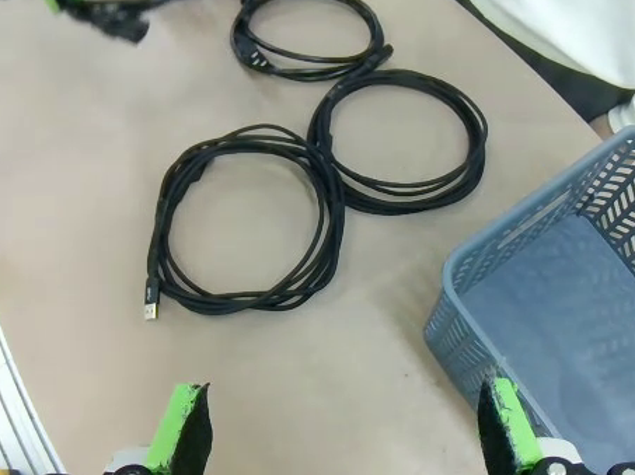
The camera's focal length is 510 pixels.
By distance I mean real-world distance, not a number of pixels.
(1) How far would I have to move to get from the spot at pixel (67,297) to the spot at pixel (70,343) in a straight line? Tell me briefly.
Solution: 0.042m or so.
(2) When you look at this photo, can you tell me which of the two, the spot at pixel (67,297) or the spot at pixel (4,376), is positioned farther away from the camera that took it? Answer in a sentence.
Solution: The spot at pixel (4,376) is farther.
(3) Is the gap between the camera and the spot at pixel (265,234) smaller than 0.3m? Answer yes or no.
Solution: No
(4) distance camera the spot at pixel (381,472)
Answer in a sentence.
Solution: Its depth is about 0.351m.
(5) Tell me if the spot at pixel (70,343) is farther away than the spot at pixel (58,157). Answer yes or no.
Solution: No
(6) Has the spot at pixel (572,51) got more than 0.8m of space between it and the camera? Answer yes or no.
Solution: No
